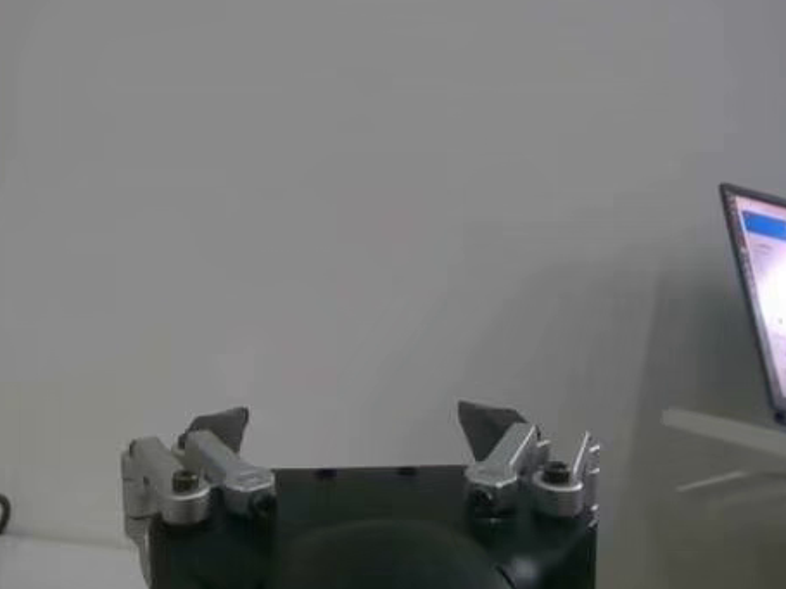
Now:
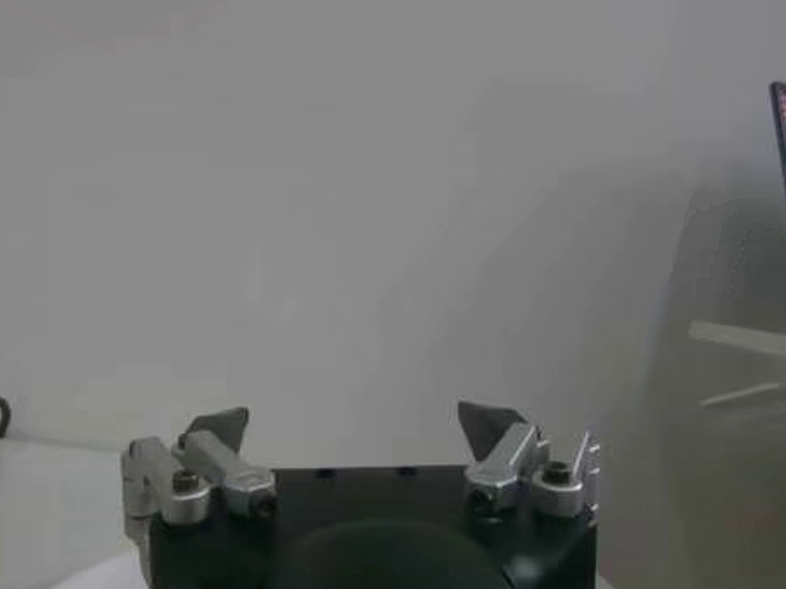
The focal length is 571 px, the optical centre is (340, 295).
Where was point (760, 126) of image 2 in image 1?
[712, 225]
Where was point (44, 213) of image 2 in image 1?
[52, 317]
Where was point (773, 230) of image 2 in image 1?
[740, 316]
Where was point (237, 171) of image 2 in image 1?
[231, 276]
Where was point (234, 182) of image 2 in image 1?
[228, 285]
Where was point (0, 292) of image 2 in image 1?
[8, 392]
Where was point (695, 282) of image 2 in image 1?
[669, 368]
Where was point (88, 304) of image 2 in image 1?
[90, 402]
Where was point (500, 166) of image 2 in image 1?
[475, 265]
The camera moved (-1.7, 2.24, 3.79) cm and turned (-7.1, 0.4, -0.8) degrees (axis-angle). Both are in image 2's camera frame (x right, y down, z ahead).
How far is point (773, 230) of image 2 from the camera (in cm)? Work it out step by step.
Match in image 1: (740, 316)
Lens distortion: small
Without the rotation = (740, 316) rotated by (7.1, -0.4, 0.8) degrees = (735, 251)
Disparity in x = 735 - 773 = -38 px
Pixels from centre = 735 - 340 = 395 px
Depth = (focal length * move right - pixels from centre * move ahead) / disparity = (571 * (-1.7) - 395 * 3.79) / (-38) = (-970.7 - 1497.05) / (-38) = -2467.75 / (-38) = 64.9 cm
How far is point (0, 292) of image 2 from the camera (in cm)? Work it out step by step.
Match in image 1: (8, 392)
Lens distortion: small
Without the rotation = (8, 392) rotated by (7.1, -0.4, 0.8) degrees = (6, 316)
Disparity in y = 316 - 292 = 24 px
Pixels from centre = 316 - 295 = 21 px
Depth = (focal length * move down - pixels from centre * move ahead) / disparity = (571 * 2.24 - 21 * 3.79) / 24 = (1279.04 - 79.59) / 24 = 1199.45 / 24 = 50.0 cm
